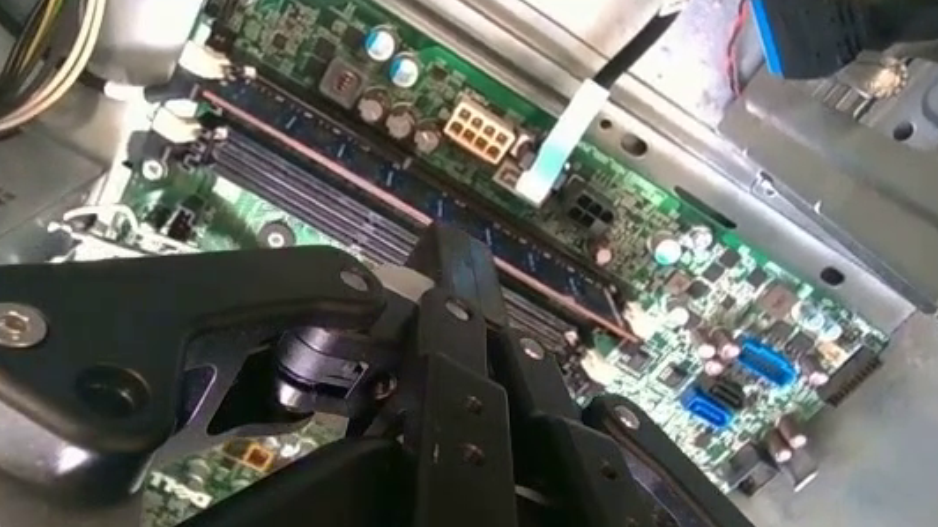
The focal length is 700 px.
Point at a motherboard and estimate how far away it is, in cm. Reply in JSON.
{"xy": [348, 133], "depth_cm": 19.8}
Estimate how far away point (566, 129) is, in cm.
19.1
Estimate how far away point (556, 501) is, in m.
0.087
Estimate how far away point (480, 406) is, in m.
0.092
